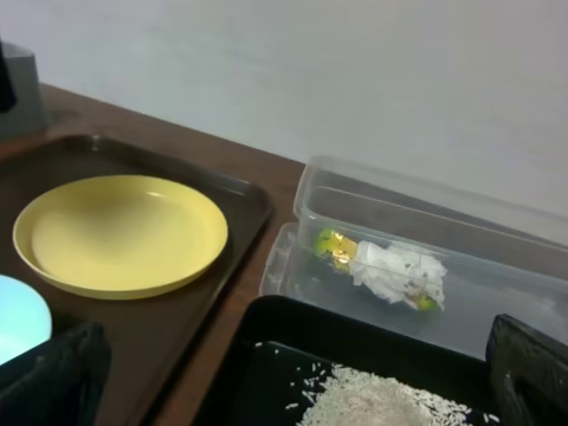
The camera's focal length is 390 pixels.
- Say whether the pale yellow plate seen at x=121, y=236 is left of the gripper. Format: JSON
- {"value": true}
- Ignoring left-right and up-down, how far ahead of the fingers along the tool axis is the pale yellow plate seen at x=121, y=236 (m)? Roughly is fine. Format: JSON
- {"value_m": 0.26}
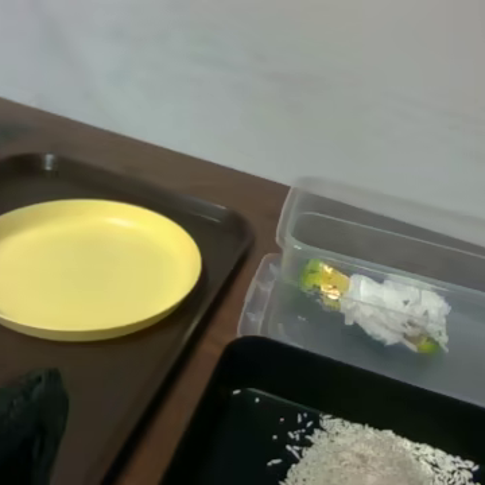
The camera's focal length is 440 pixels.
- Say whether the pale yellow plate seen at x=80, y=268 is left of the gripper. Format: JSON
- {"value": true}
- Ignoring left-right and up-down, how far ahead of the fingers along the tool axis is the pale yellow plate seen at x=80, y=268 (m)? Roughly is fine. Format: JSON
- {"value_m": 0.26}
